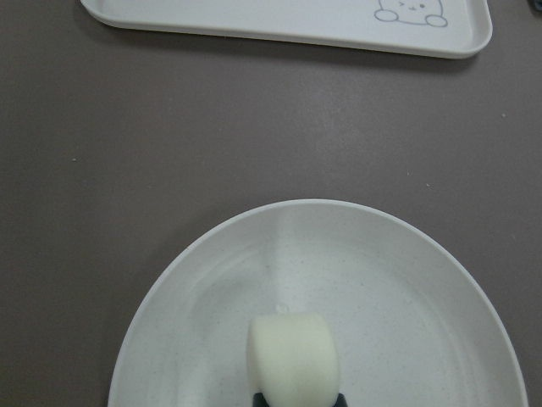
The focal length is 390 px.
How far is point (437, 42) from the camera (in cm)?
31.2
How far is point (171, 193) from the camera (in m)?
0.250
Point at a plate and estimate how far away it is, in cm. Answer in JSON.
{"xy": [422, 339], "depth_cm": 23.0}
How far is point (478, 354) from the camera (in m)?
0.222
